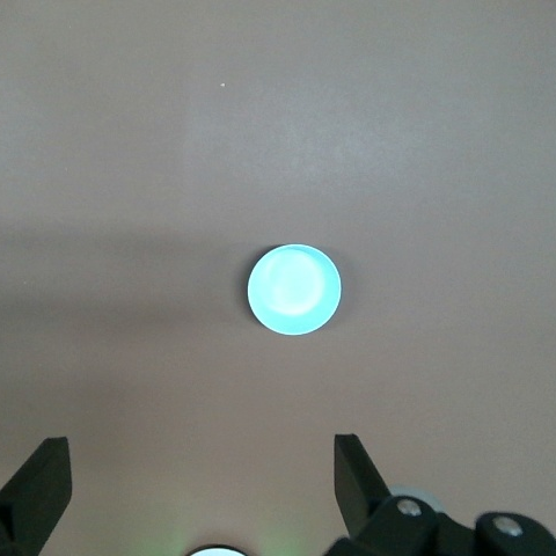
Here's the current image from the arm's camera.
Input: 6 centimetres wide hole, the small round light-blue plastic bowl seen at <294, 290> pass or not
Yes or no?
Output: No
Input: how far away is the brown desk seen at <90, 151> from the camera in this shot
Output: 57.7 centimetres
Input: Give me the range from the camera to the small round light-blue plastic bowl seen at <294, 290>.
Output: 60.9 centimetres
